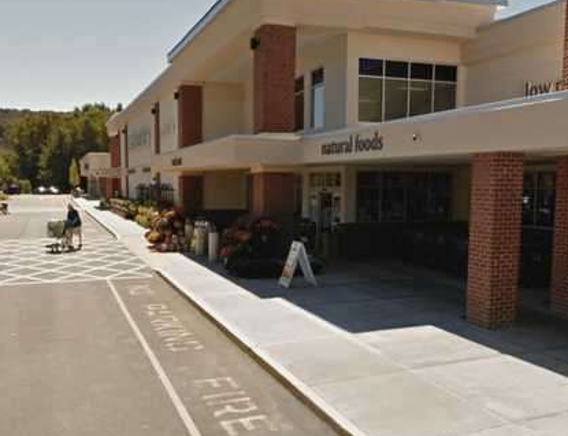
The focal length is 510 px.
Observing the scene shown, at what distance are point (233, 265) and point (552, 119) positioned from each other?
875cm

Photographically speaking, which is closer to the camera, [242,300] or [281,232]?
[242,300]

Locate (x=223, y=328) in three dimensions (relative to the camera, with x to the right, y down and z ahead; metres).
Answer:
(-1.12, 1.99, 9.31)

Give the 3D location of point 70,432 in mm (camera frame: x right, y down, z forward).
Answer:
(-2351, 2341, 5550)

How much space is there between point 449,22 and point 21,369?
16.4 metres

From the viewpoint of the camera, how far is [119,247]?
66.8 feet

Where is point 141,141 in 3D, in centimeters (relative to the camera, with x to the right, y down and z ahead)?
(-1104, -589, 3843)

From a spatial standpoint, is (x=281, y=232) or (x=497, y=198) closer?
(x=497, y=198)

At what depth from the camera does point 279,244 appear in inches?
605

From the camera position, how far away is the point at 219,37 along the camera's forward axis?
60.9 feet

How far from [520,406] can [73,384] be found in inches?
223

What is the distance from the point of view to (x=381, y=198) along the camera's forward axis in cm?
1829

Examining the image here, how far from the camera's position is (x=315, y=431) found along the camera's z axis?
575cm

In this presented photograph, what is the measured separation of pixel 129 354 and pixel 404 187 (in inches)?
511

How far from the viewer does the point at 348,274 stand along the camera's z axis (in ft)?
48.4

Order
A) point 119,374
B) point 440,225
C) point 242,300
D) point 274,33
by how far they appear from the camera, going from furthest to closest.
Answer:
point 440,225
point 274,33
point 242,300
point 119,374

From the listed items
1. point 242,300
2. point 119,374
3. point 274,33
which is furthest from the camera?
point 274,33

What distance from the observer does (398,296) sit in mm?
12102

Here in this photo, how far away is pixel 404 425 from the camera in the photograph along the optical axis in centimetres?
574

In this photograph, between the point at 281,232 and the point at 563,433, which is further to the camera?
the point at 281,232

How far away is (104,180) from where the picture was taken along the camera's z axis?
5735 centimetres

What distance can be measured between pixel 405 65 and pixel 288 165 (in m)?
5.72

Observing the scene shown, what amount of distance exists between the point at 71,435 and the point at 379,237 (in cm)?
1383
